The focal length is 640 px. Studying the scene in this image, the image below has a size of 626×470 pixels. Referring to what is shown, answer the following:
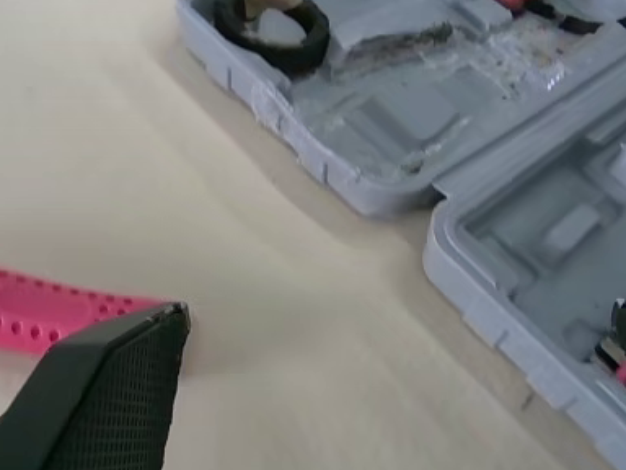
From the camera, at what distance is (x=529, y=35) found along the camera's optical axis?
28.0cm

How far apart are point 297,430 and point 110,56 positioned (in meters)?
0.160

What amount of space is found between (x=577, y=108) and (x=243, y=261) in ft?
0.454

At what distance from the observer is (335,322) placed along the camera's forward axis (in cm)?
18.8

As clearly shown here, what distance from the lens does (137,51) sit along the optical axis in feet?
0.825

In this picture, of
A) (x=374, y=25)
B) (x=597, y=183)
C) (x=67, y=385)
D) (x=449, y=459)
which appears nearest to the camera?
(x=67, y=385)

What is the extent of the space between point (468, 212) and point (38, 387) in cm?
14.7

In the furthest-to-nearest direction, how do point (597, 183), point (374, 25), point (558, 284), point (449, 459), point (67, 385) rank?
1. point (374, 25)
2. point (597, 183)
3. point (558, 284)
4. point (449, 459)
5. point (67, 385)

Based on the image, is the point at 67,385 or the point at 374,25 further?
the point at 374,25

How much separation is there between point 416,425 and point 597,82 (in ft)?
0.533

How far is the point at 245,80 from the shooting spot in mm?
221

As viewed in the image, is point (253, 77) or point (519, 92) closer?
point (253, 77)

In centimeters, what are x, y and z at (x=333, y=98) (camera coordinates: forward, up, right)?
(23.5, 4.9, 0.8)

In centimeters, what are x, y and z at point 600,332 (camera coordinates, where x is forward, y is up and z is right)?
(18.9, -3.0, 8.8)

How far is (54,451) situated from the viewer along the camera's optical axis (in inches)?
2.47

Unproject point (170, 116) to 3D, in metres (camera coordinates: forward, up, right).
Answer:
(0.233, 0.041, -0.050)

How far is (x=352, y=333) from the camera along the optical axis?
186 mm

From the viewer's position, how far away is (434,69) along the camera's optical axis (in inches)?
10.07

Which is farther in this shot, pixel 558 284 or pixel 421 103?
pixel 421 103

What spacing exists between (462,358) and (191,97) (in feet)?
0.441

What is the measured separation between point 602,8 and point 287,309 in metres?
0.225

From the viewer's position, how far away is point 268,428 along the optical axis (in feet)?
0.548

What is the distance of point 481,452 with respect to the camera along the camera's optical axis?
168 mm
